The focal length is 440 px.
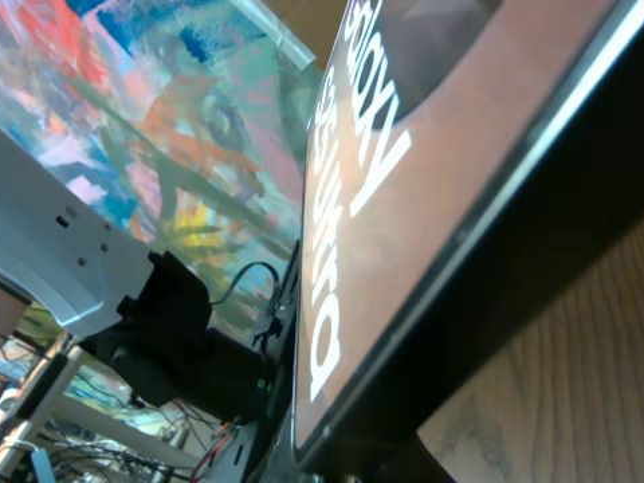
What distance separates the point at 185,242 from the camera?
128.0cm

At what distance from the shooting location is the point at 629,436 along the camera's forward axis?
0.18 metres

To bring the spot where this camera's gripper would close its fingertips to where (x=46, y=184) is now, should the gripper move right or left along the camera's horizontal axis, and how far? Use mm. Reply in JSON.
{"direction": "left", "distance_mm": 175}

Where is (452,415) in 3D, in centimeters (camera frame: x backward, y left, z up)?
(-24.9, -7.5, -10.0)

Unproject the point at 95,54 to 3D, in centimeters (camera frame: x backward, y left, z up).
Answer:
(-86.6, 44.9, 37.3)

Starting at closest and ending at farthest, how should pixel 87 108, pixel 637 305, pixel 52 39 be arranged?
pixel 637 305
pixel 52 39
pixel 87 108

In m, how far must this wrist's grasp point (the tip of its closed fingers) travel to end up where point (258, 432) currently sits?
0.27

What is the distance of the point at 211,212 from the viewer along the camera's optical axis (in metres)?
1.15

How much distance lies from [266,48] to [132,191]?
603mm

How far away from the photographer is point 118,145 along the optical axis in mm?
1048

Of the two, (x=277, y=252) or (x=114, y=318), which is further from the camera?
(x=277, y=252)

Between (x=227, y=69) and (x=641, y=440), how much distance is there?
82.1 cm

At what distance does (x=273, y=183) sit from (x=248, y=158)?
7.8 cm

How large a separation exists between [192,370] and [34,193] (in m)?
0.17

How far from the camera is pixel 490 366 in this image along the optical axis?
9.79 inches

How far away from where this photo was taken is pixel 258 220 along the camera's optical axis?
3.684 ft

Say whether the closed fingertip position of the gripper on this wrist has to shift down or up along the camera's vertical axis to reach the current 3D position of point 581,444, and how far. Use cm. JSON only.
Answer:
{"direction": "down", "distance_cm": 5.6}

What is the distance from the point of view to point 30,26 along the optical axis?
0.86 metres

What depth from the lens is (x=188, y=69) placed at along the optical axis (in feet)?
2.76

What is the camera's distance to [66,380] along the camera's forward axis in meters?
1.25

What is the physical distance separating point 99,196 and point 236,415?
1056 millimetres

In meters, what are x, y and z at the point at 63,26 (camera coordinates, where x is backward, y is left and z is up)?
(-0.837, 0.496, 0.415)

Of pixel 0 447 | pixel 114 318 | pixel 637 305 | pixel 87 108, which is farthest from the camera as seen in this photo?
pixel 0 447

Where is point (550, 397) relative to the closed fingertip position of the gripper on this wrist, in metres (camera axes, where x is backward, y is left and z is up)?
(-0.118, -0.112, -0.043)

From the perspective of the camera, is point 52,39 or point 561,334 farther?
point 52,39

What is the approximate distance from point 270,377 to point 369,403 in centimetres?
32.6

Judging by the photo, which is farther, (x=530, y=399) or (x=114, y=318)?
(x=114, y=318)
